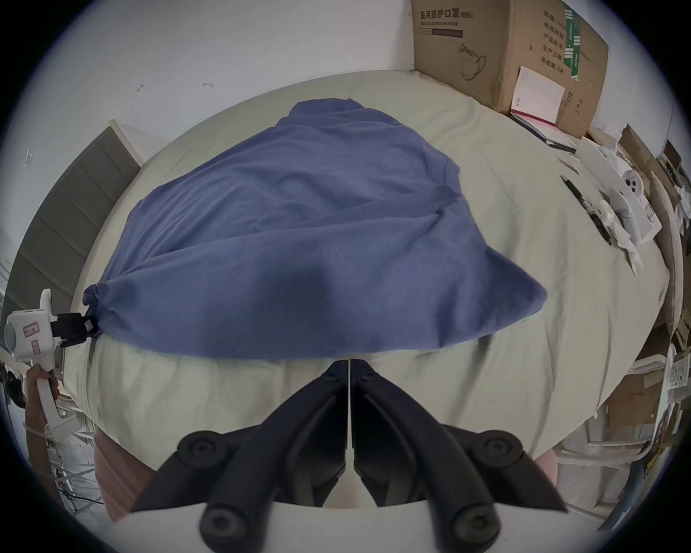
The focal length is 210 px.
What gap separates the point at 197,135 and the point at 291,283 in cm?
81.1

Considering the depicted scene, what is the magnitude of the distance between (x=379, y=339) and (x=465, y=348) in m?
0.066

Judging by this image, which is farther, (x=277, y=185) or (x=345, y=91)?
(x=345, y=91)

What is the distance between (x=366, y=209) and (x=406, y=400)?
16.1 cm

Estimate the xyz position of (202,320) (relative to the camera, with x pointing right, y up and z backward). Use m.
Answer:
(-0.122, -0.038, -0.149)

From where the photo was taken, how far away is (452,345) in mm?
133

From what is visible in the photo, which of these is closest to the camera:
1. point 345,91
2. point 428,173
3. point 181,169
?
point 428,173

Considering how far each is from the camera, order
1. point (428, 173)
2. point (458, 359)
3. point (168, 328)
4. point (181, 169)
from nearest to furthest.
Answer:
point (458, 359), point (168, 328), point (428, 173), point (181, 169)

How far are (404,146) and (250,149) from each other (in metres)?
0.253

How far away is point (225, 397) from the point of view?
13.4 centimetres

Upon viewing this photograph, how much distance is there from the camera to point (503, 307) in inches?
5.17

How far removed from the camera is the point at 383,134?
0.851 ft

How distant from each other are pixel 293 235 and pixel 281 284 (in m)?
0.040

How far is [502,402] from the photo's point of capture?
4.18 inches

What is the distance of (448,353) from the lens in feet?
0.432

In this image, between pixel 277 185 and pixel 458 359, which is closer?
pixel 458 359

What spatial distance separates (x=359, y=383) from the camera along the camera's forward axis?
8.1cm

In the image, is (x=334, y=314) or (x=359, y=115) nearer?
(x=334, y=314)

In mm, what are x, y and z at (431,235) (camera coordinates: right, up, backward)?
(70, 33, -159)

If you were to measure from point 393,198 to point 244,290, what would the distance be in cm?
15.8

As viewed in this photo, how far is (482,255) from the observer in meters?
0.154

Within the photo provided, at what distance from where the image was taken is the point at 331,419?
7.2cm

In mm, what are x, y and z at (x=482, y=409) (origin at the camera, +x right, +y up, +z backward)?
(97, -94, -108)
